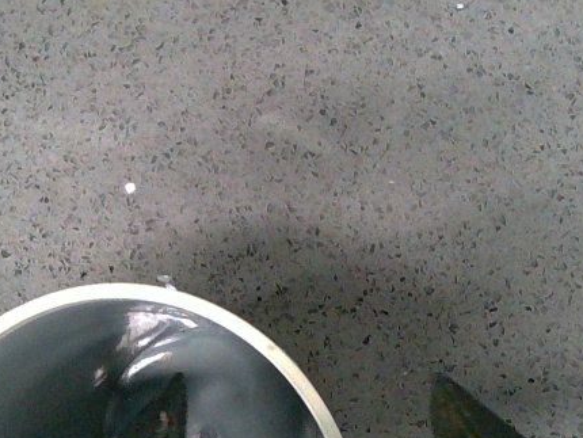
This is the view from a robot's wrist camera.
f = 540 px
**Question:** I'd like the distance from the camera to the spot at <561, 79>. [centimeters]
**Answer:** 20.2 cm.

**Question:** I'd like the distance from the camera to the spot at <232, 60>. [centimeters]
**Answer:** 20.5 cm.

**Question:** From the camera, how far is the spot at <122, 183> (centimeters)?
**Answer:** 19.4 cm.

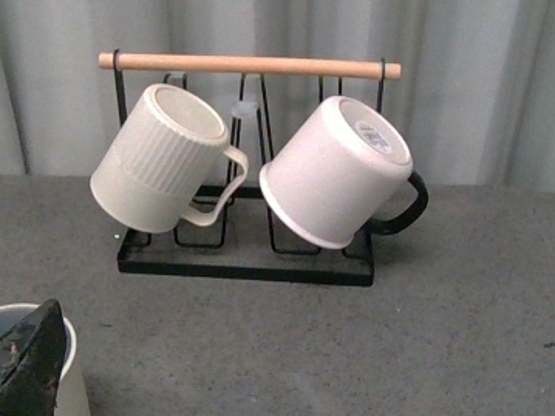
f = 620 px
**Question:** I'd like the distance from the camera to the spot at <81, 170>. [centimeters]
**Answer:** 69.5 cm.

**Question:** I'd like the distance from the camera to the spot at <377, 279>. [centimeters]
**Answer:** 55.3 cm.

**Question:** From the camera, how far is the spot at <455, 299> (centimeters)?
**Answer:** 53.2 cm.

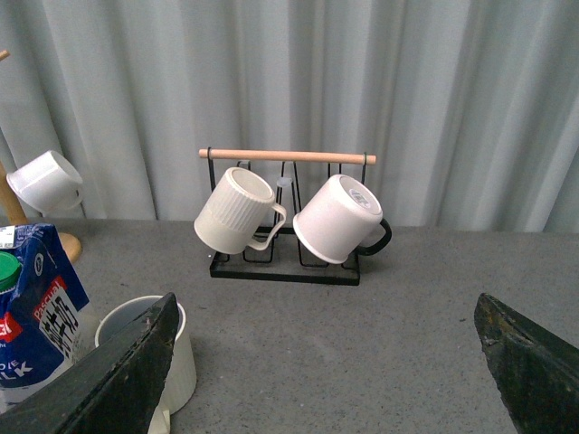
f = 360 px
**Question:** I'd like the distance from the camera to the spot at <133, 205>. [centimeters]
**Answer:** 68.6 cm.

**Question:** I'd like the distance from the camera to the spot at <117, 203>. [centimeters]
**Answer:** 68.4 cm.

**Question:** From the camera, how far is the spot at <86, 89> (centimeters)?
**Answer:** 55.4 cm.

